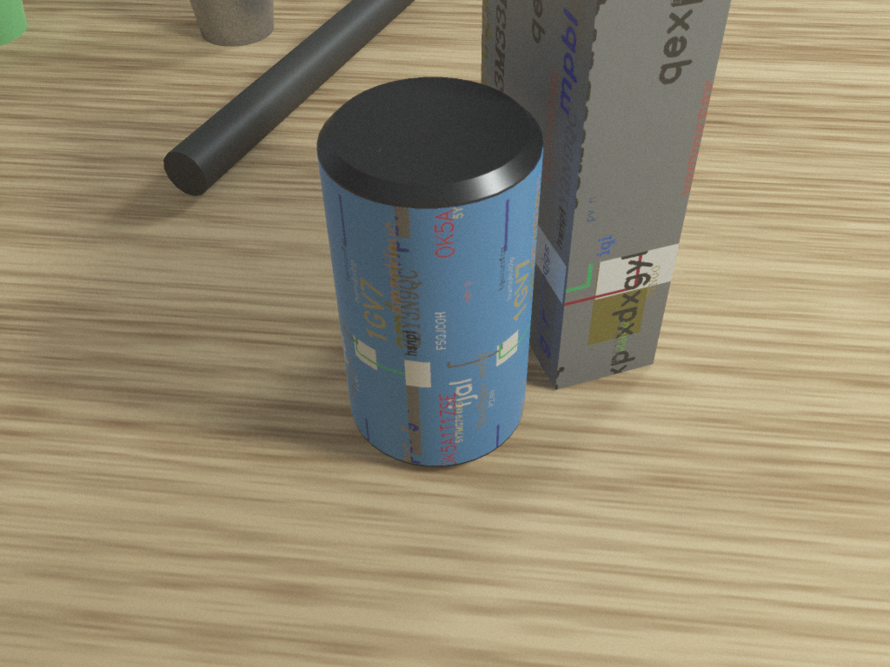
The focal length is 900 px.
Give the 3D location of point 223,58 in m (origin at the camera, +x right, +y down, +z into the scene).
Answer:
(-0.135, -0.168, 0.546)

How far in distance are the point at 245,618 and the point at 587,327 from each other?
0.506 feet

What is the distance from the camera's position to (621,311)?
32.9 centimetres

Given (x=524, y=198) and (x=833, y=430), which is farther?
(x=833, y=430)

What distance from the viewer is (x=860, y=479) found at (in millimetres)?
316

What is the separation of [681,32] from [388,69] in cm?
30.5

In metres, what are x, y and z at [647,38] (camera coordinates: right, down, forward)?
(0.057, -0.083, 0.252)

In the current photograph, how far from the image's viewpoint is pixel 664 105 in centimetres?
27.0

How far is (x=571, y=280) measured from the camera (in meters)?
0.309

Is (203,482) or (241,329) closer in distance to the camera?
(203,482)

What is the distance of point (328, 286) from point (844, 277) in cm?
22.7

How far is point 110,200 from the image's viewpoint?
443mm

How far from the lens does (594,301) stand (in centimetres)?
32.0

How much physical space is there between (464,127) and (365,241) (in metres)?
0.044

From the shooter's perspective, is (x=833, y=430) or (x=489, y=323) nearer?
(x=489, y=323)

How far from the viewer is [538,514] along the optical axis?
30.8 centimetres

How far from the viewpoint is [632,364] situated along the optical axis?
35.2 cm

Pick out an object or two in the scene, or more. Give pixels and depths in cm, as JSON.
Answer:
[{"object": "can", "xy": [433, 262], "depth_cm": 25.2}]
